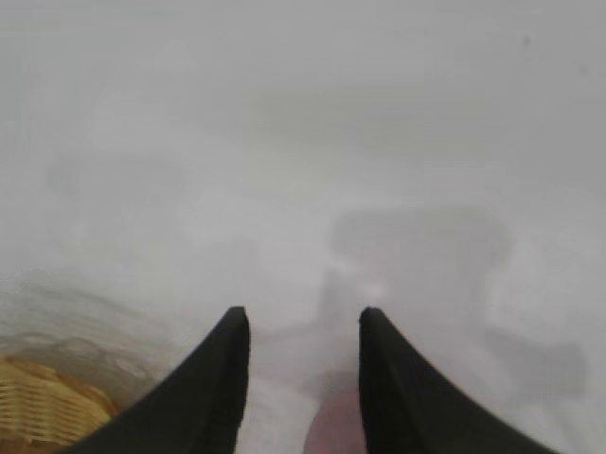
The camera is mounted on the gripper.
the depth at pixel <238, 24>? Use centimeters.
approx. 31.6cm

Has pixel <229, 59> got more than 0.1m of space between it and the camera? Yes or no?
yes

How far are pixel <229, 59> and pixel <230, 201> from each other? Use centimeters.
approx. 9.4cm

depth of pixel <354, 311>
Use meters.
approx. 0.269m

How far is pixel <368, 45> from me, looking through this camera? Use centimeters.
approx. 29.2cm

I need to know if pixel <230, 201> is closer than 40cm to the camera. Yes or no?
yes

